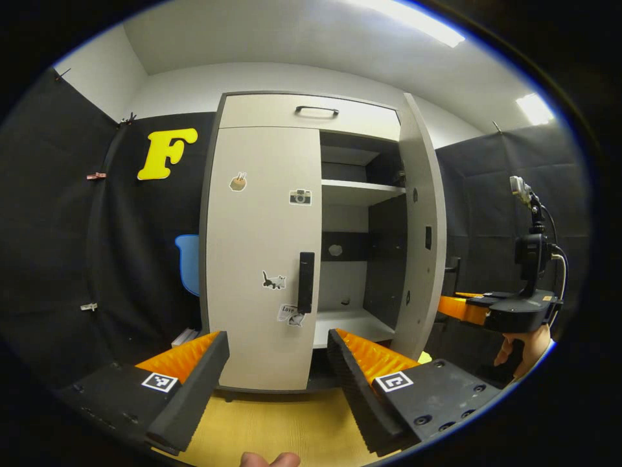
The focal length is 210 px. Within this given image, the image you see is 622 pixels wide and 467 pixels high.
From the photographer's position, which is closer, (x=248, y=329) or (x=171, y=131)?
(x=248, y=329)

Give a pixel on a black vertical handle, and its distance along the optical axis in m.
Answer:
(306, 283), 0.399 m

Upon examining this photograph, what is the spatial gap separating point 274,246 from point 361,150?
16.85 inches

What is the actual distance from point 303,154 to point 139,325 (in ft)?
3.524

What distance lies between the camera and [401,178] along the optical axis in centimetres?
49.3

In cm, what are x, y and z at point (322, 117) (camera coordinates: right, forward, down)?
(4.3, 46.1, -34.0)

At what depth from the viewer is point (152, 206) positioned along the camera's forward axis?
70.1 centimetres

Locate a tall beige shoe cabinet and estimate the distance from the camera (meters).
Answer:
(278,110), 0.444 meters

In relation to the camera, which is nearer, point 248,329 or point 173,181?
point 248,329

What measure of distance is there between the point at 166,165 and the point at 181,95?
2.017 ft

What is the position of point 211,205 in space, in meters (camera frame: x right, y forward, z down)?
(-0.209, 0.401, -0.068)

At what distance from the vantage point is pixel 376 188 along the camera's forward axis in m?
0.502

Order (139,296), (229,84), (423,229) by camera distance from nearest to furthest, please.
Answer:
(423,229) → (139,296) → (229,84)

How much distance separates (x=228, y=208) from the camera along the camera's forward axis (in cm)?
40.8

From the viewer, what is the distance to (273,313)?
0.422m

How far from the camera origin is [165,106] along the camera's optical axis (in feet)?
2.506

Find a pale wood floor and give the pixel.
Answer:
(278, 425)

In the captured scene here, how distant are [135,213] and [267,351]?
2.753 feet

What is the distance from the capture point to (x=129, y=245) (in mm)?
646

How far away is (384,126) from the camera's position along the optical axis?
0.489m
